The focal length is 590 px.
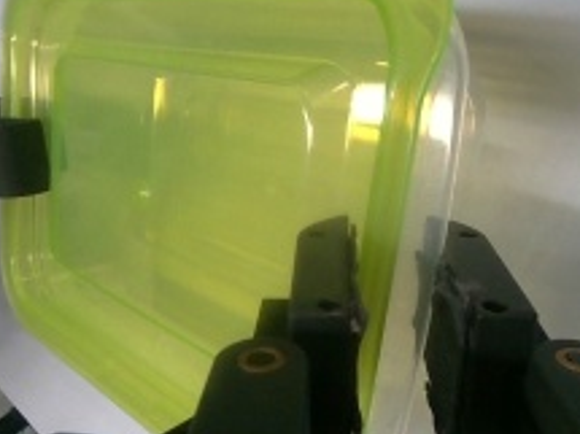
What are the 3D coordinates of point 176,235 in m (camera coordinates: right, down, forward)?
(-0.032, 0.006, 0.173)

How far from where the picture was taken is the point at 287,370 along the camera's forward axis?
0.223ft

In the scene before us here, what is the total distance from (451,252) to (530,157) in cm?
6.7

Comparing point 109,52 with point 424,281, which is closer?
point 424,281

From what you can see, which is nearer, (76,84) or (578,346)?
(578,346)

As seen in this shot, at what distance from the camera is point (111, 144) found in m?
0.181

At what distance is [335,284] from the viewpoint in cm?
8.2

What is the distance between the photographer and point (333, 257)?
9.0 cm

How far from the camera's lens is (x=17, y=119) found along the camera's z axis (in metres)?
0.182

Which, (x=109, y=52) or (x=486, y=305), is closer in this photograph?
(x=486, y=305)

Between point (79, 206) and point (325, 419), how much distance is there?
138mm

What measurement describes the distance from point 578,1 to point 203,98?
0.100 meters

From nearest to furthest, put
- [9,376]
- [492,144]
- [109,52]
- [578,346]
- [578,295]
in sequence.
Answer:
1. [578,346]
2. [578,295]
3. [492,144]
4. [109,52]
5. [9,376]

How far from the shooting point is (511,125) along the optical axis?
148 millimetres

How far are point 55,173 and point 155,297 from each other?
5.3 cm

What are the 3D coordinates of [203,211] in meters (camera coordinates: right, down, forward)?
(-0.024, -0.001, 0.167)

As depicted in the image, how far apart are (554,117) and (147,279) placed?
4.82 inches

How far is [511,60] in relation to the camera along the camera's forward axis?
153 mm

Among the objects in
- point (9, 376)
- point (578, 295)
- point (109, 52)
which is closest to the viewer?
point (578, 295)

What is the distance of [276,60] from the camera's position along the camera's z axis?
0.462 ft

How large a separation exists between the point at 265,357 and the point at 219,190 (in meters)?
0.096

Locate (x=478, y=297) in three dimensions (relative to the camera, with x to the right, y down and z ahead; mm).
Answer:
(25, 11, 75)

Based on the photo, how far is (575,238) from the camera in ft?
0.432
